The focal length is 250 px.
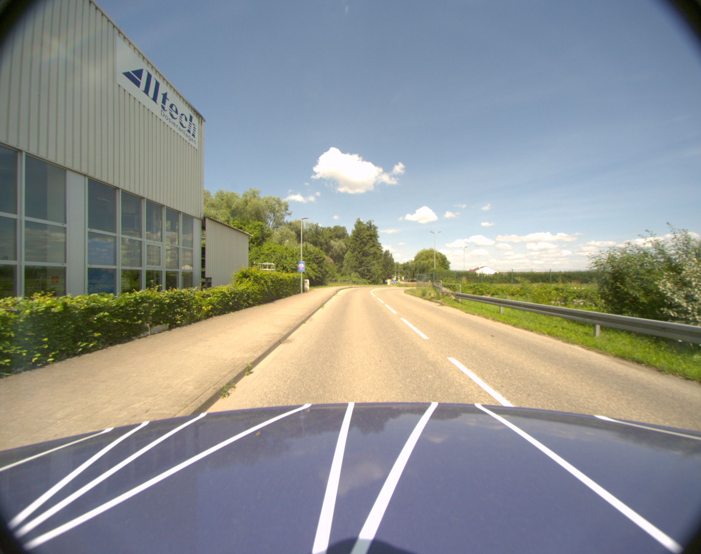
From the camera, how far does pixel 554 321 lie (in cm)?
734

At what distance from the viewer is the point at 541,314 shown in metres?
7.93

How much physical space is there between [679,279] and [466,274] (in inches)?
1268

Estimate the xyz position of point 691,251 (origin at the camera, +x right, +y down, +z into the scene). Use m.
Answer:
(7.64, -0.64, 5.53)

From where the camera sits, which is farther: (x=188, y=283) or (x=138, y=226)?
(x=188, y=283)

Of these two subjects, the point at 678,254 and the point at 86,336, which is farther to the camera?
the point at 678,254

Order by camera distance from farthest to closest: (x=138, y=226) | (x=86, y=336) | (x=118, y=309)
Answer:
(x=138, y=226) > (x=118, y=309) > (x=86, y=336)

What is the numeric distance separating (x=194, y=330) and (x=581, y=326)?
34.3 ft

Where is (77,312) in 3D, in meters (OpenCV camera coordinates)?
(-4.84, 0.58, 4.34)

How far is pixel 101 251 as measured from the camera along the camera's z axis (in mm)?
7448

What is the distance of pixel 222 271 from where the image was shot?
45.8 ft

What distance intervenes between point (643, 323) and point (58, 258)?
598 inches

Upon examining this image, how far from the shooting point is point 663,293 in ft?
18.6

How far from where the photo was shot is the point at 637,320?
20.3 ft

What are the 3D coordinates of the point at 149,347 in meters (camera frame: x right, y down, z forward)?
(-4.22, 1.42, 5.14)

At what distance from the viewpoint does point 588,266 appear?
23.9 feet

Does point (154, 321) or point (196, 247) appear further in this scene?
point (196, 247)

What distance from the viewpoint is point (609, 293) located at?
276 inches

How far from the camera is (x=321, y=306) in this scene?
13.2m

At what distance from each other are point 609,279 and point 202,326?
1203 centimetres

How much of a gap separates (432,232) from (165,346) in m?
46.0

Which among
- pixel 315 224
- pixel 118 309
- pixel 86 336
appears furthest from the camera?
pixel 315 224

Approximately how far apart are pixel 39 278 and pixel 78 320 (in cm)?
653
